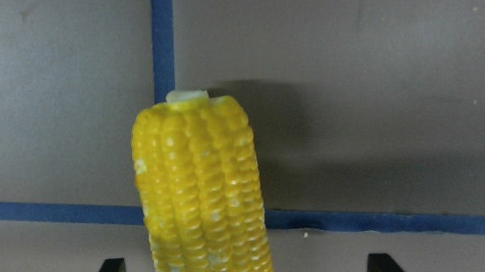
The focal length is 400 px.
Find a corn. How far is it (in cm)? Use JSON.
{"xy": [194, 157], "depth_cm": 13.7}
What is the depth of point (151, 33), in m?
0.18
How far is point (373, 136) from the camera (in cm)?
18.1
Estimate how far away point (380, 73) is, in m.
0.17
